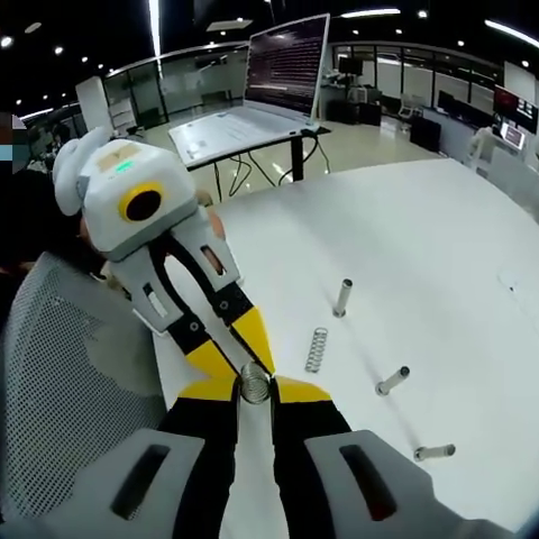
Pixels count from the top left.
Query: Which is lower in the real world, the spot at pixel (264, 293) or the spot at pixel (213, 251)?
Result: spot at pixel (264, 293)
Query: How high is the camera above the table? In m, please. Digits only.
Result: 0.253
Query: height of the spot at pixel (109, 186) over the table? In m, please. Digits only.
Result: 0.219
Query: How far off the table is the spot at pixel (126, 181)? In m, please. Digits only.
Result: 0.218
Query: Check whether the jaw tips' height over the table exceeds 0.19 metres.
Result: No.
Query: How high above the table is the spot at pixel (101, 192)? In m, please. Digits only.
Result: 0.219
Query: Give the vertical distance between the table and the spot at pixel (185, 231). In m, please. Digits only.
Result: 0.158
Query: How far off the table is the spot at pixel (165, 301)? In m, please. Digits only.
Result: 0.138
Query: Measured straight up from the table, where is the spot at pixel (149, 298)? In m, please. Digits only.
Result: 0.141
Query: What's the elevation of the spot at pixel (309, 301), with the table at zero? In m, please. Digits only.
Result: 0.000
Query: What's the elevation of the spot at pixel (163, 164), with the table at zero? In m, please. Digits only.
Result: 0.217
